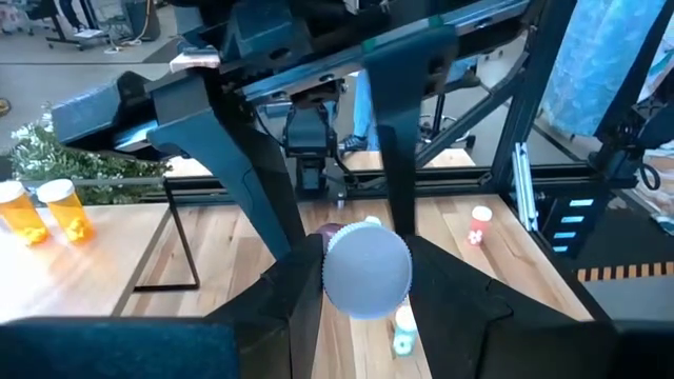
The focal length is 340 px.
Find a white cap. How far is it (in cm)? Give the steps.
Position in the image: (365, 270)
Opposite edges: (361, 221), (372, 319)
Span in the image = sqrt((372 - 361)^2 + (319 - 221)^2) = 99 px
Real span: about 2.7 cm
Depth = focal length * real span / span in the image = 340 * 2.7 / 99 = 9.3 cm
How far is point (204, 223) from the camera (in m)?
0.591
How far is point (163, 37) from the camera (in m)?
5.066
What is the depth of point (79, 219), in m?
0.333
